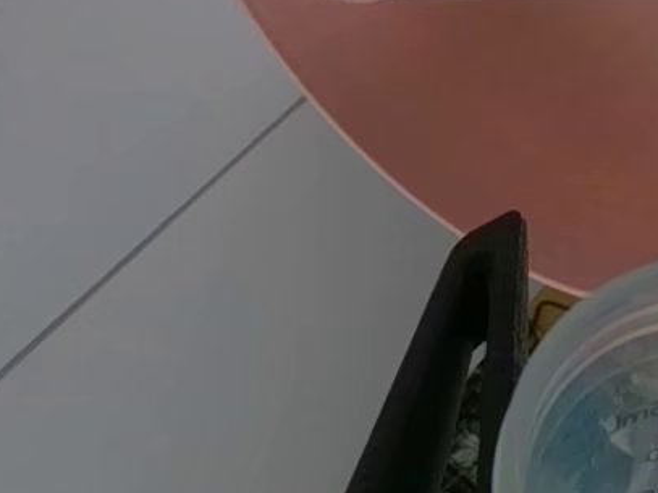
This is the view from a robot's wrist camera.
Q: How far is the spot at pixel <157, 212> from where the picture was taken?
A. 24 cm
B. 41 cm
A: B
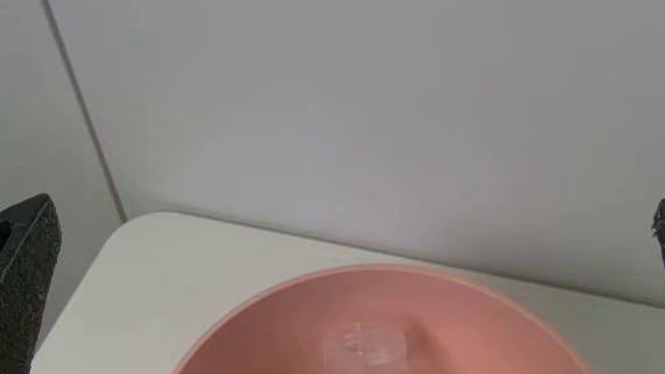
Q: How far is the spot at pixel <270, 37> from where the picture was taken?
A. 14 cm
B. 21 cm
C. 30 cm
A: C
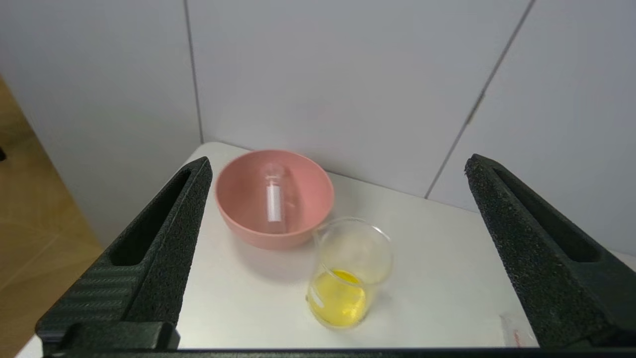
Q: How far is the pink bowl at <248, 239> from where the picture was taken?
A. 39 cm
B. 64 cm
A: A
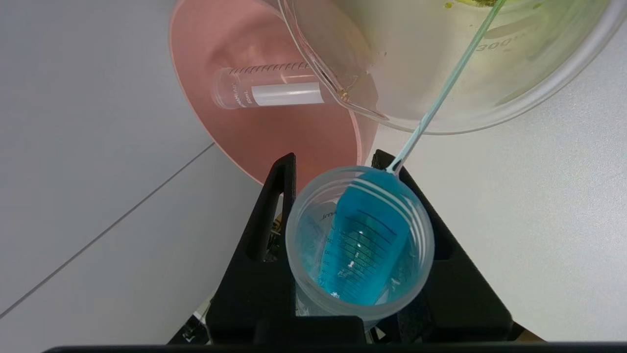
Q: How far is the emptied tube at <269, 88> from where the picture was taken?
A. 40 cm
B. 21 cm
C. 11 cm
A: B
